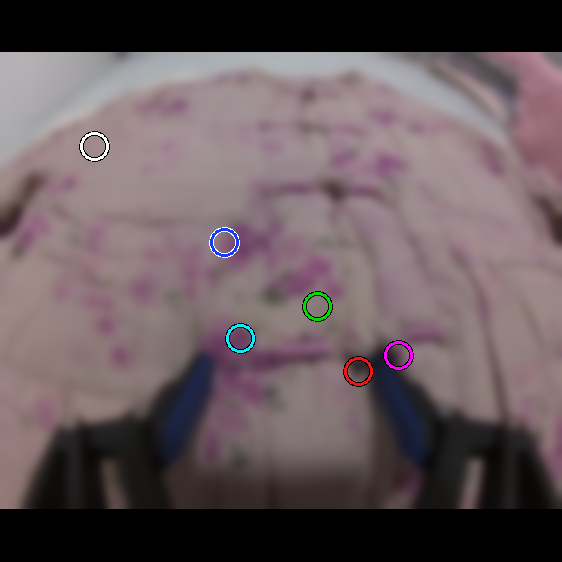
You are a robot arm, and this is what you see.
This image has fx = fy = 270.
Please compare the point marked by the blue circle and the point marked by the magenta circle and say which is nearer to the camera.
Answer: The point marked by the magenta circle, I think.
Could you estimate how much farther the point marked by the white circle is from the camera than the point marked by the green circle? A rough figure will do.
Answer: Close to 7 centimeters.
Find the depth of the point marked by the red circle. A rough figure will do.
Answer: 11 centimeters from the camera.
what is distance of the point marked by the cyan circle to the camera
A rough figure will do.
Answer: Roughly 12 centimeters from the viewpoint.
